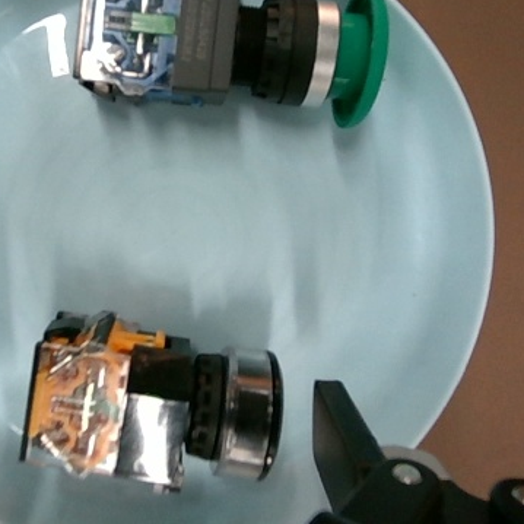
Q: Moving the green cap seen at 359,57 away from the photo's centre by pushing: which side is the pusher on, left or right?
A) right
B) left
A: B
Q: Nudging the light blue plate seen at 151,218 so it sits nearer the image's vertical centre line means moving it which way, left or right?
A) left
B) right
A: B
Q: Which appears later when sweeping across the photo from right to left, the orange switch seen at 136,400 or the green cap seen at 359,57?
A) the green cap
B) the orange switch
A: B
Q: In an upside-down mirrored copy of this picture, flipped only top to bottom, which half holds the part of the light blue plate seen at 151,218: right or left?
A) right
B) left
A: B
